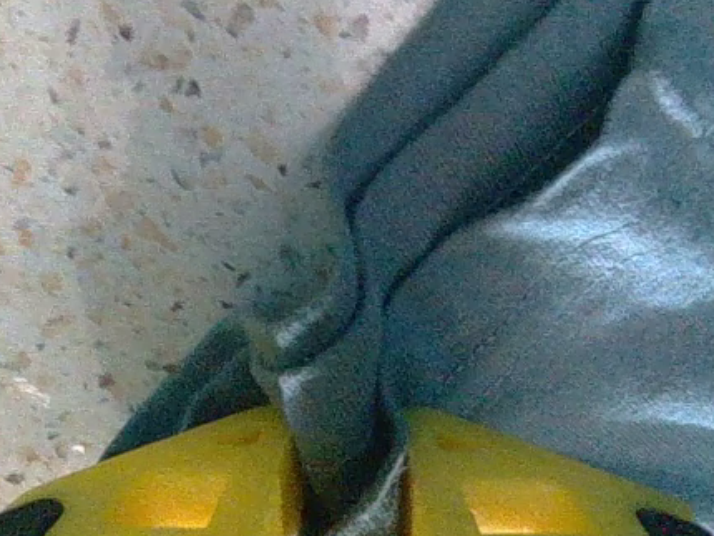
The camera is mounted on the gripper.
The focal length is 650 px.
Query: How far is the fabric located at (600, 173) in front of your fingers, counting only the direction they point? Answer in a sentence.
Result: Only counting the approach direction, the fabric is forward of the fingertip plane by 1.7cm.
Query: Is the fabric leftward or rightward of the gripper? Answer in a sentence.
Result: With the gripper as reference, the fabric sits to the right.
